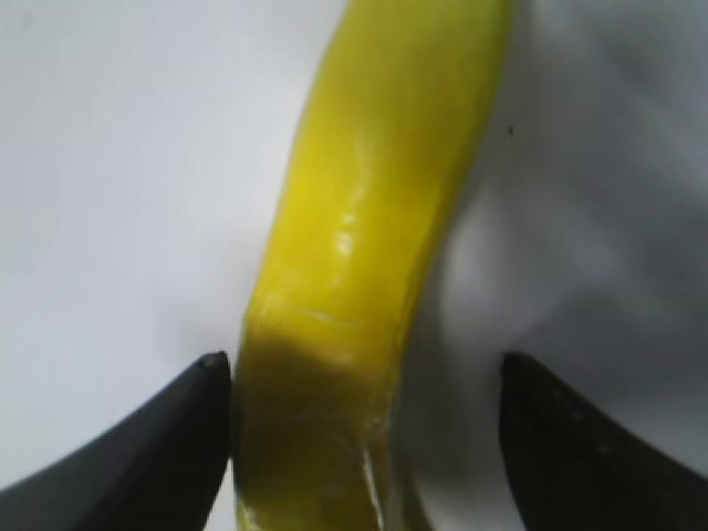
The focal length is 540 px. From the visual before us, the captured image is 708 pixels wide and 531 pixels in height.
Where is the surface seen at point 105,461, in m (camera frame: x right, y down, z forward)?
(-0.035, 0.030, 0.077)

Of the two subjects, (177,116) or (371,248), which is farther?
(177,116)

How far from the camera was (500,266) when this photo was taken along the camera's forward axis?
10.6 cm

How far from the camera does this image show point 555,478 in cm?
9.1

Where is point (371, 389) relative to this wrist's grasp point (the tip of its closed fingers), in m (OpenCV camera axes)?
(0.000, -0.007, -0.020)

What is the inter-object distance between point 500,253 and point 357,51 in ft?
0.152

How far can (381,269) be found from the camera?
3.84 inches

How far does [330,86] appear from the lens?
0.095 metres

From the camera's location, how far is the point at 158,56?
12.2cm

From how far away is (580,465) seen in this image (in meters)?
0.081

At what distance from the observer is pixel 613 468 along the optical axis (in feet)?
0.246

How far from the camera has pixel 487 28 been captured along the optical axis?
0.091m

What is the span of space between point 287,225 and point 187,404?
36 millimetres

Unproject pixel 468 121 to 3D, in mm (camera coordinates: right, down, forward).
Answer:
(19, -22, 94)

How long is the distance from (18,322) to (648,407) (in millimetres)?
152

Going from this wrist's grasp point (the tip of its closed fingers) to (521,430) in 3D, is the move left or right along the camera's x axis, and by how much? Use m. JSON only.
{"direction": "right", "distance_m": 0.029}

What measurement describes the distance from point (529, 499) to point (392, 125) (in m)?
0.073

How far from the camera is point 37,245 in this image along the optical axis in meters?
0.140

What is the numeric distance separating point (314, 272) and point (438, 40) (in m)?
0.045

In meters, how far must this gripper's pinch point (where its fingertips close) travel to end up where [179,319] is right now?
0.051

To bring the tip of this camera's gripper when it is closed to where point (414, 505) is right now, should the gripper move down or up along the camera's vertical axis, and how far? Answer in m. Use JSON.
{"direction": "down", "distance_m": 0.026}

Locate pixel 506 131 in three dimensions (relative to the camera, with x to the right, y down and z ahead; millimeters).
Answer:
(28, -22, 101)

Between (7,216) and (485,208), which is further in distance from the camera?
(7,216)

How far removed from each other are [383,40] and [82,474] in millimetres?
79

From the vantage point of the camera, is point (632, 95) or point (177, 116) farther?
point (177, 116)
